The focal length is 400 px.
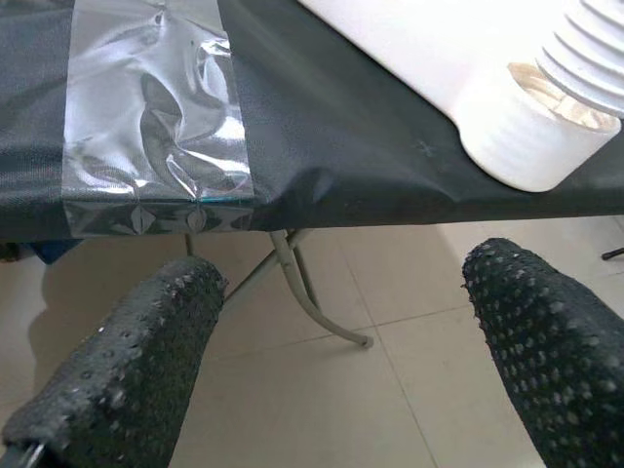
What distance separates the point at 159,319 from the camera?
0.07 meters

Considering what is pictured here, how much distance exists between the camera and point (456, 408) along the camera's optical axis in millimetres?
900

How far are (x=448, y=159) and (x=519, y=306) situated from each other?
15.2 centimetres

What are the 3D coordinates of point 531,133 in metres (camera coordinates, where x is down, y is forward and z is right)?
(-0.049, 0.194, 0.107)

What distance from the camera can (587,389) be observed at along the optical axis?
61 mm

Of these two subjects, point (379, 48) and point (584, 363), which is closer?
point (584, 363)

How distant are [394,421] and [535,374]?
859mm

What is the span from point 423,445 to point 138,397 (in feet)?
2.98

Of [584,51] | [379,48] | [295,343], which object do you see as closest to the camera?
[584,51]

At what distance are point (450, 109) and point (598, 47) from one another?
3.38 inches

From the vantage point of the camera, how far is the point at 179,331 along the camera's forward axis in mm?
75

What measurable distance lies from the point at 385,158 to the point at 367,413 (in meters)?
0.75

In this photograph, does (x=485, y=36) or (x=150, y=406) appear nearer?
(x=150, y=406)

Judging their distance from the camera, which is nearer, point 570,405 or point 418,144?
point 570,405

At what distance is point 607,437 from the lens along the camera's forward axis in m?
0.06

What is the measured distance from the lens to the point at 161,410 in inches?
2.65

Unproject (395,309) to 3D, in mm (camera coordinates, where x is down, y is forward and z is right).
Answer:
(199, 1013, 207)

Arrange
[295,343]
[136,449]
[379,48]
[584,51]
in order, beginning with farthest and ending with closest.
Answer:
[295,343] > [379,48] > [584,51] > [136,449]

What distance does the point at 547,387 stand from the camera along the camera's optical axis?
6.9 centimetres

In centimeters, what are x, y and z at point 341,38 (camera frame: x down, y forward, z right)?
(-13.3, 27.1, 1.9)

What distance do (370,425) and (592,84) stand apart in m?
0.80

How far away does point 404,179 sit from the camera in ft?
0.64

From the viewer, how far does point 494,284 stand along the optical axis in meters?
0.09
